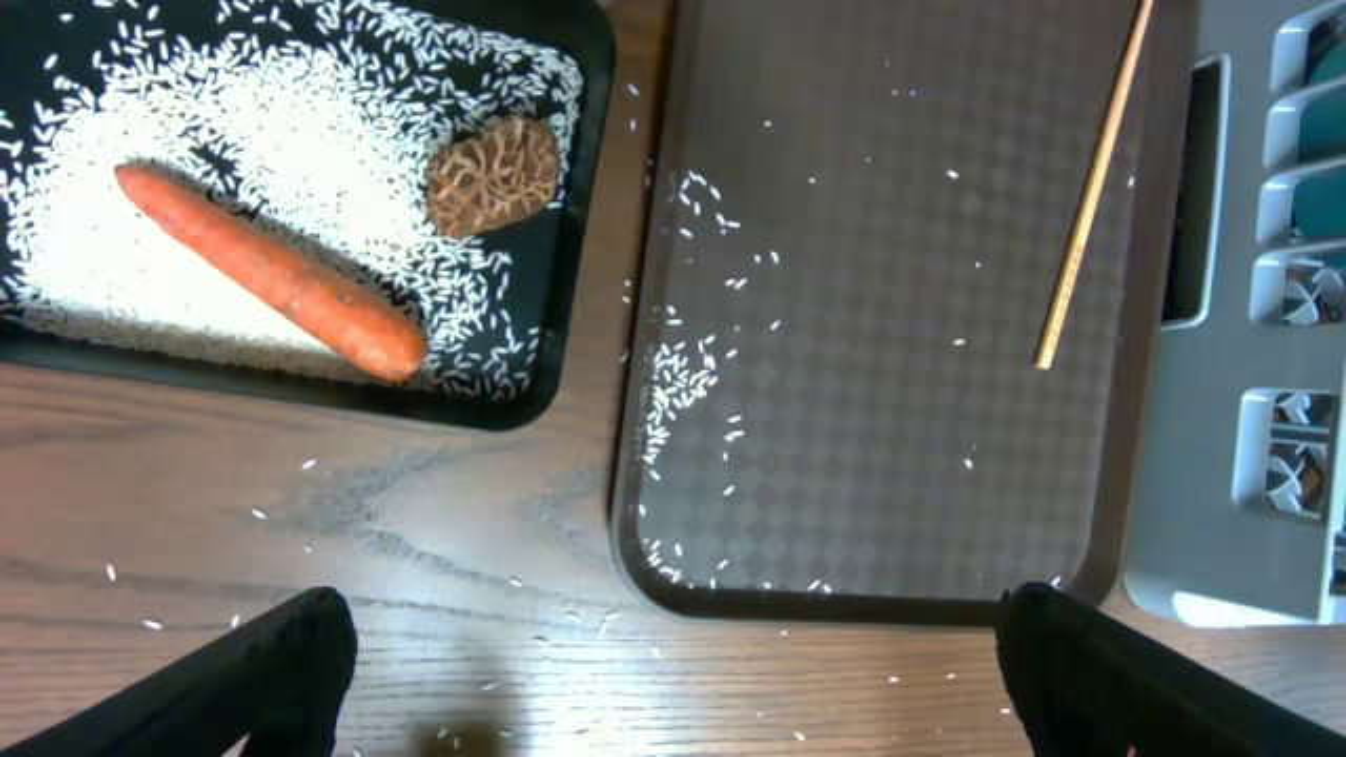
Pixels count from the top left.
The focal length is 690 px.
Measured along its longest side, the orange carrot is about 14.1 cm.
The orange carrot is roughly 2.2 cm across.
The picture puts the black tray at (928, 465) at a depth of 37.0 cm.
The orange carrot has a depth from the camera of 27.5 cm.
